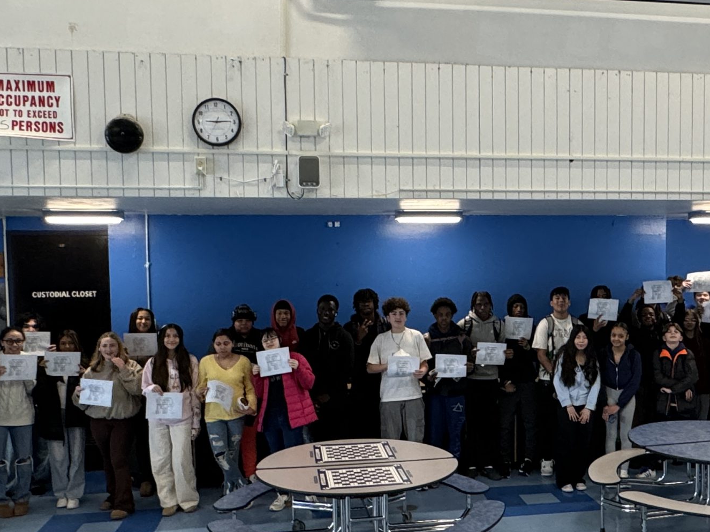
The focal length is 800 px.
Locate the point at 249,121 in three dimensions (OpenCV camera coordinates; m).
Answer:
(-0.88, -1.24, 7.25)

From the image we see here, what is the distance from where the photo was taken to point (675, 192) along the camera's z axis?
727 centimetres

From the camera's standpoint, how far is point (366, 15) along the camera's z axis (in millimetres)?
7376

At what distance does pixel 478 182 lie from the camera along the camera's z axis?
7.28 m

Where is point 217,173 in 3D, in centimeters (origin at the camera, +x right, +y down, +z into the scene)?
(-116, -79, 724)

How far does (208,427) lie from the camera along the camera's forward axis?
768 centimetres

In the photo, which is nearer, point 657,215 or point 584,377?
point 584,377

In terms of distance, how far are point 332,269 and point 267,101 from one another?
276 centimetres

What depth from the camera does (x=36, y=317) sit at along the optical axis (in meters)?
9.23

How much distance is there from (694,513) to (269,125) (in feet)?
15.5

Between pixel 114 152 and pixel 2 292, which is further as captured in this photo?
pixel 2 292

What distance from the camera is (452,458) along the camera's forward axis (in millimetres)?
6018

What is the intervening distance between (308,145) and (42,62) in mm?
2248

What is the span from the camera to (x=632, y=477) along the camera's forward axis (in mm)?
7780

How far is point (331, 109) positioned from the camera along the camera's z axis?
7264mm

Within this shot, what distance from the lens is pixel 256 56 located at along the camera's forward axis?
7322 millimetres

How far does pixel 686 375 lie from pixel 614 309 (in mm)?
1189

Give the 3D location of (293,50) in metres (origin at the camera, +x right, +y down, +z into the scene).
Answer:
(-0.51, -1.89, 7.35)

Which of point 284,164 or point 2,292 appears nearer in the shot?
point 284,164

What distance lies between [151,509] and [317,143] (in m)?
3.79

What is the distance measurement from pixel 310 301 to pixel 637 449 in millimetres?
4170
